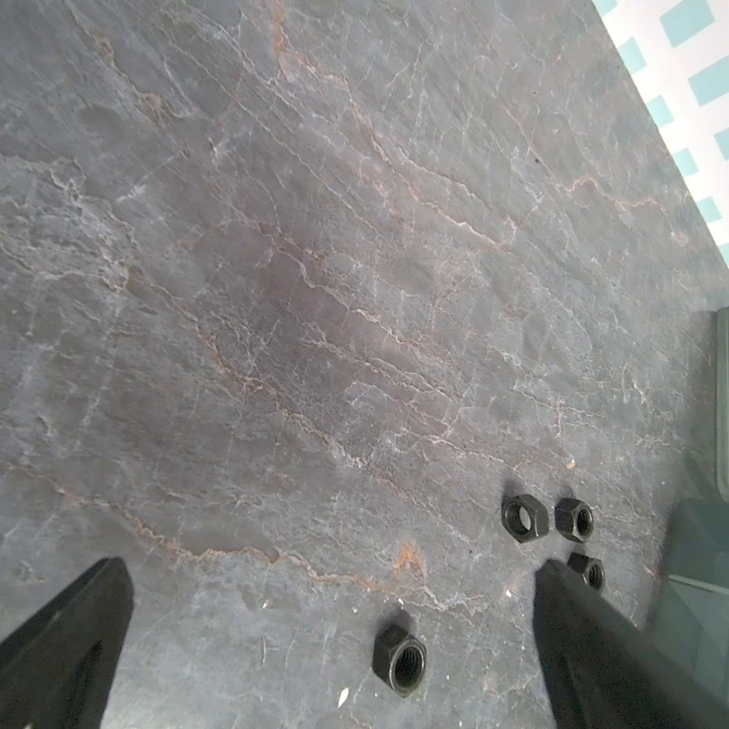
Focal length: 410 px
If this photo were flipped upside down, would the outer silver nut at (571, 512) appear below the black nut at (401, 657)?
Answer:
yes
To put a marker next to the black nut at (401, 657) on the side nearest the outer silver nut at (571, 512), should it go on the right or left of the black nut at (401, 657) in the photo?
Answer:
right
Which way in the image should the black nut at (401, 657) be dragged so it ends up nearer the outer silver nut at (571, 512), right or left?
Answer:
right
